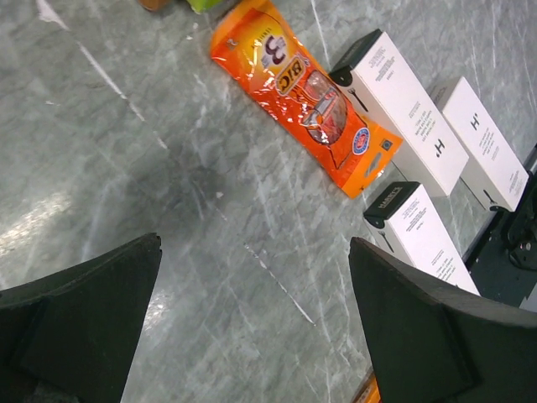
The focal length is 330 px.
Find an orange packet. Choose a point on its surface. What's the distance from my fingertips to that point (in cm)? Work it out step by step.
Where the fingertips would meet: at (254, 242), depth ≈ 14.9 cm
Orange packet: at (256, 46), depth ≈ 25.0 cm
Forward = object depth - fingertip depth = 25.0 - 14.9 = 10.1 cm
Right of the fingertips ≈ -0.3 cm
Down from the fingertips ≈ -13.8 cm
Total distance = sqrt(forward^2 + right^2 + down^2) = sqrt(10.1^2 + (-0.3)^2 + (-13.8)^2) = 17.1 cm
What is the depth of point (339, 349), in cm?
31.1
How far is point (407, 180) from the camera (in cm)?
34.9
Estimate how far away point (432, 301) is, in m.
0.077
